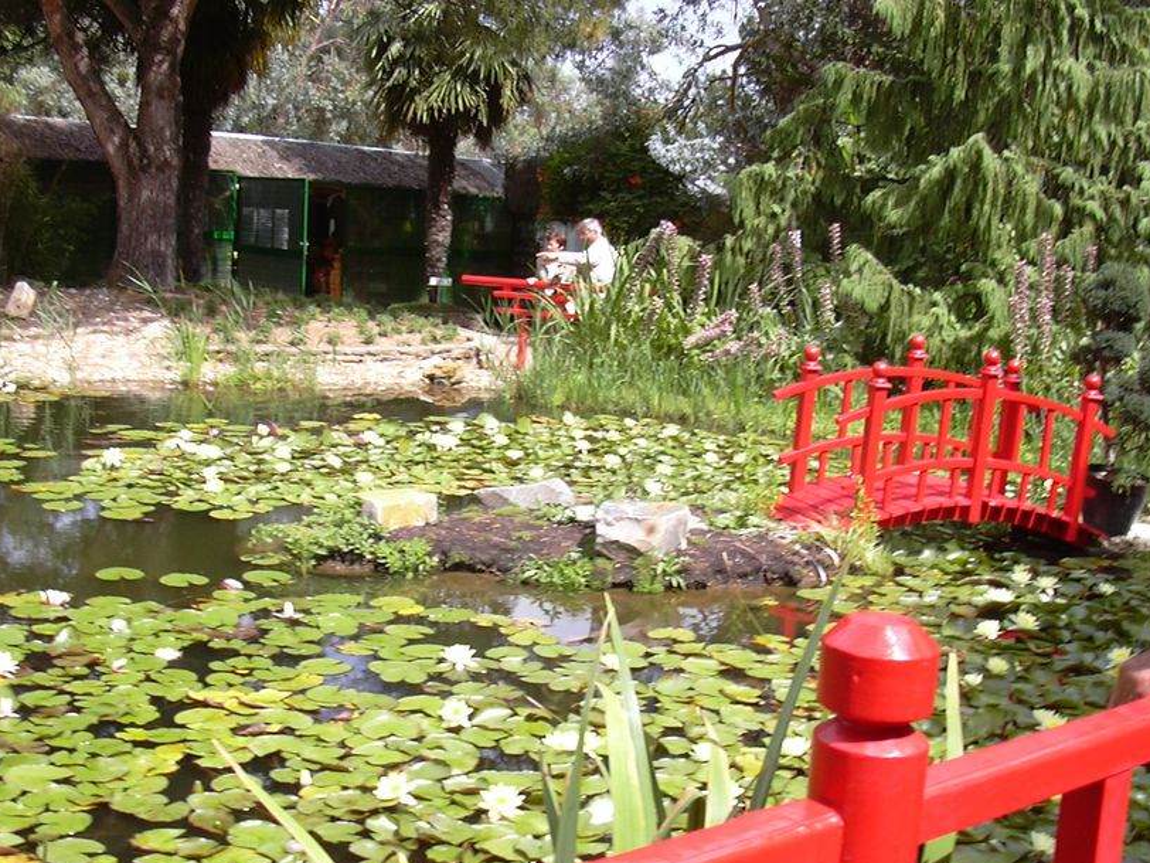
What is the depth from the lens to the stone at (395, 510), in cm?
588.7
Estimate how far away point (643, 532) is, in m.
5.562
